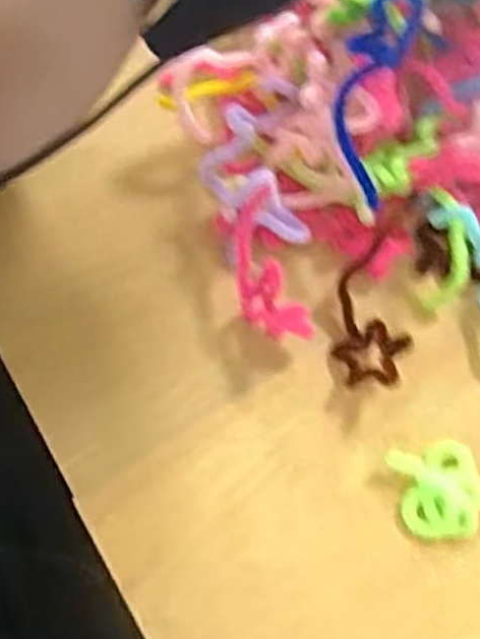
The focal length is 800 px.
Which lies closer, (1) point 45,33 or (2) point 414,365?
(1) point 45,33

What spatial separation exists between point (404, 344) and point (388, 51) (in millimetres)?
143

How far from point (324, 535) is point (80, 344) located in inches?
5.93

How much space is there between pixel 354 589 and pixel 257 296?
145 millimetres

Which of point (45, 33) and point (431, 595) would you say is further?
point (431, 595)

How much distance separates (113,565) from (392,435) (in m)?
0.150

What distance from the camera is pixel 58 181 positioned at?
42.2 cm

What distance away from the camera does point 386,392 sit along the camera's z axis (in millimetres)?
433

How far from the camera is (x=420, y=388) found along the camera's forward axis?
437 millimetres

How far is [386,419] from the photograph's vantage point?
1.419 ft

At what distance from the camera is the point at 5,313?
0.412 meters

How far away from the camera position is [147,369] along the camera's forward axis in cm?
42.0

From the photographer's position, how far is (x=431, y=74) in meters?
0.410

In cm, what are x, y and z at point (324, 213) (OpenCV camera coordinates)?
(4.4, -5.7, 42.4)

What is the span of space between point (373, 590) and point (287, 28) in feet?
0.906

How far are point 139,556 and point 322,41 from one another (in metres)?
0.269

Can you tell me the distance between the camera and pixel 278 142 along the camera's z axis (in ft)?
1.364

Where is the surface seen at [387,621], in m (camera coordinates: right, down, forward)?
(0.067, 0.136, 0.422)

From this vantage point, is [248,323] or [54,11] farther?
[248,323]

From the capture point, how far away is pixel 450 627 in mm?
426

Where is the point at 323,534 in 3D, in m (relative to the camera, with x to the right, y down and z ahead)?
(0.039, 0.100, 0.423)
